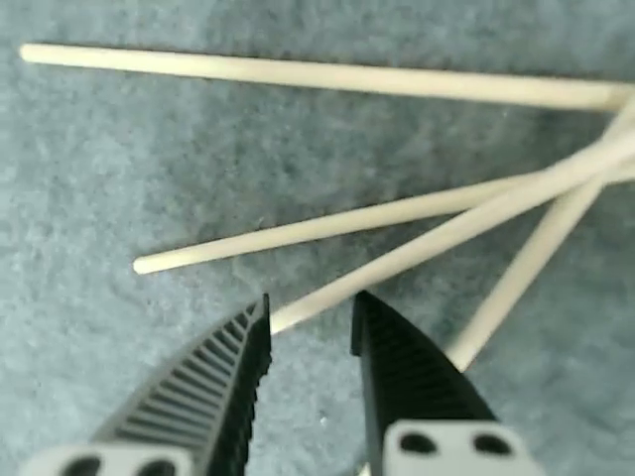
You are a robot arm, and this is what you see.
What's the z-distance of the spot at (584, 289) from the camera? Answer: 0.120 m
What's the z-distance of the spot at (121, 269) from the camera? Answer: 0.163 m
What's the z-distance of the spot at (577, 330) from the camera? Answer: 0.123 m
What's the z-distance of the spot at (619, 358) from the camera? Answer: 0.122 m
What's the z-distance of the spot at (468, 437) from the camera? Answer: 0.073 m
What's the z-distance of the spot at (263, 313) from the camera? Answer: 0.117 m
